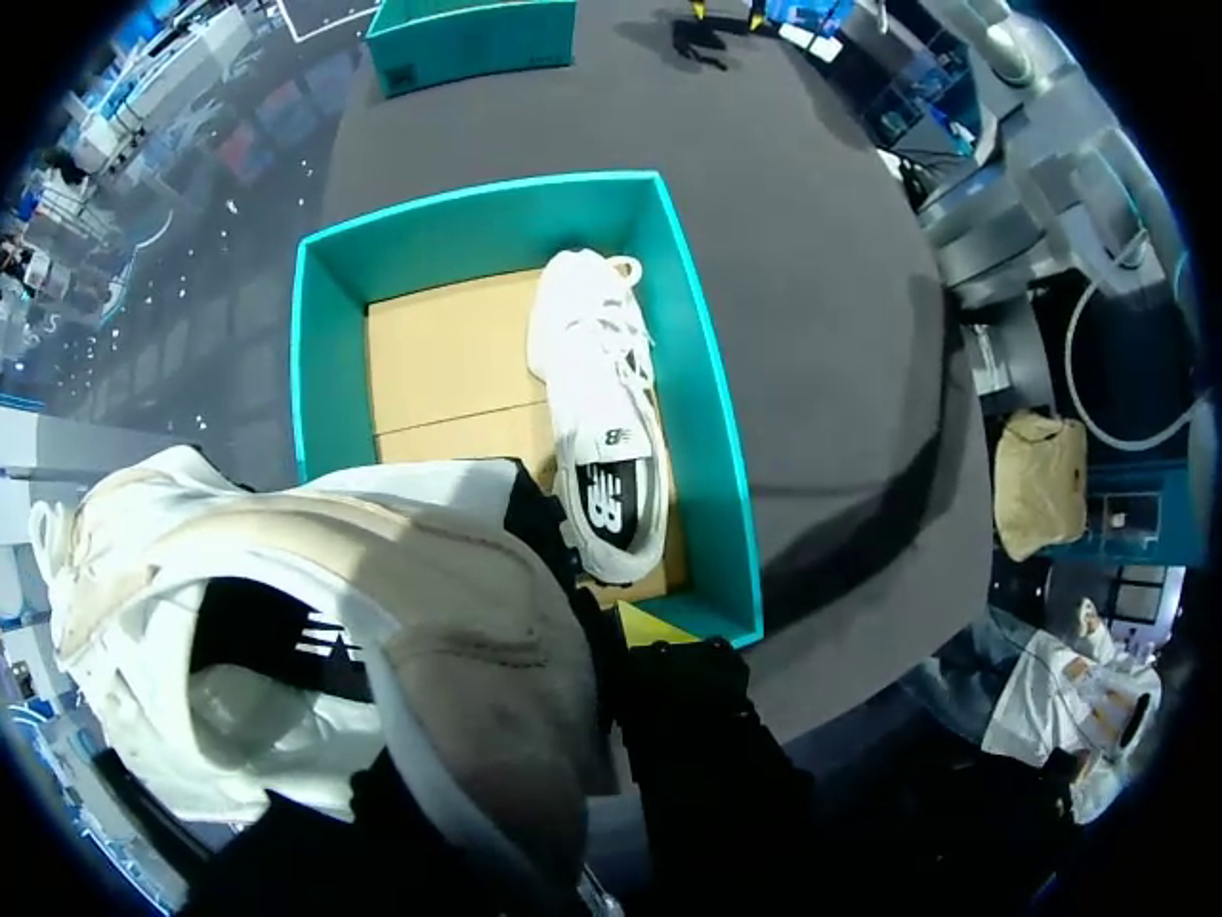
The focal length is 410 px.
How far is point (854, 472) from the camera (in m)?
0.43
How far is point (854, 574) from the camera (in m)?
0.42
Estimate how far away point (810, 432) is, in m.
0.42
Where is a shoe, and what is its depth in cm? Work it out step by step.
Pixel: (587, 339)
Endpoints: (551, 424), (655, 409)
Size in the image = sqrt((655 - 551)**2 + (424 - 409)**2) = 105 px
Real size ~ 7.7 cm
Depth = focal length * real size / size in the image = 410 * 7.7 / 105 = 30.1 cm
